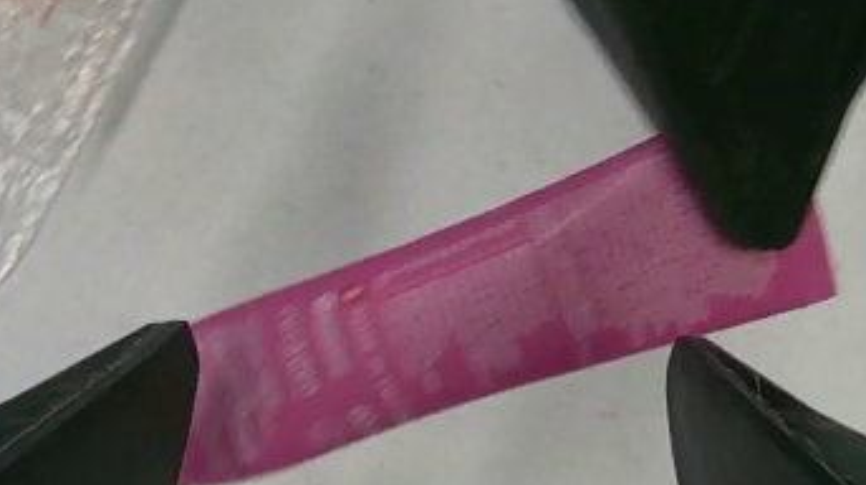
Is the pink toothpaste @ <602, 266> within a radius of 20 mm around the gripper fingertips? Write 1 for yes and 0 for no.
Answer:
0
